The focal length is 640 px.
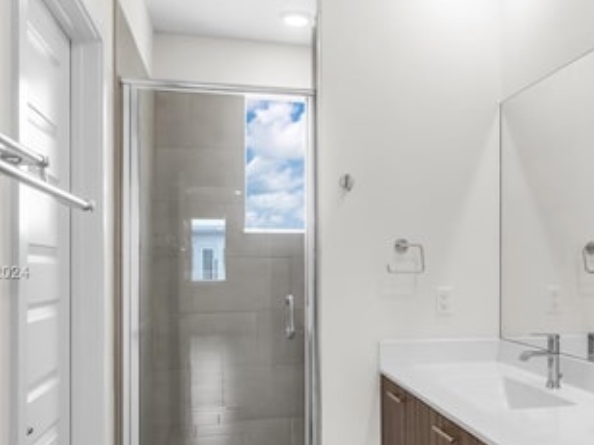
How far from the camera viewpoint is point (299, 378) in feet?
8.74

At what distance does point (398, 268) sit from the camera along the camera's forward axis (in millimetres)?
2571

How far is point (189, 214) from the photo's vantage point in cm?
268

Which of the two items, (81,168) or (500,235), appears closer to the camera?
(81,168)

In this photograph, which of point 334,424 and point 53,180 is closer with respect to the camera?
point 53,180

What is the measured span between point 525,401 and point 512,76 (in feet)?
4.42

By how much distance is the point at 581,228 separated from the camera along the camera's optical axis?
7.02 feet

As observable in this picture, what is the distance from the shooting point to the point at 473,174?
266 cm

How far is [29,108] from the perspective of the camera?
5.78ft

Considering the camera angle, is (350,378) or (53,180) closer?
(53,180)

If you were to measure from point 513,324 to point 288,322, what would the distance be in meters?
0.93

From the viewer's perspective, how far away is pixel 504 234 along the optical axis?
263cm

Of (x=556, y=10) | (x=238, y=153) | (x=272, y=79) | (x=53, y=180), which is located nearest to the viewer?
(x=53, y=180)

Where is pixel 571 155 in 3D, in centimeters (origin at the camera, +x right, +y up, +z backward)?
(100, 25, -223)

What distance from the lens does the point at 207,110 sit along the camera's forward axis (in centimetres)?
273

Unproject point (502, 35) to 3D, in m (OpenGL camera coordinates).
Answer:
(0.88, 0.80, -2.71)

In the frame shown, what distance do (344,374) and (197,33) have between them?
89.4 inches

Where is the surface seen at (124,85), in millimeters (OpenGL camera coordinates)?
(-638, 513, -2629)

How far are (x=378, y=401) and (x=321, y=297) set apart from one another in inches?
19.1

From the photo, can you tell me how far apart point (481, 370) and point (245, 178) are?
4.02ft

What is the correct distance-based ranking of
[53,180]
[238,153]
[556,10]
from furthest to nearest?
[238,153], [556,10], [53,180]

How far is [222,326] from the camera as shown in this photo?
8.80ft

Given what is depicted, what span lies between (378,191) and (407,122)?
0.31 meters
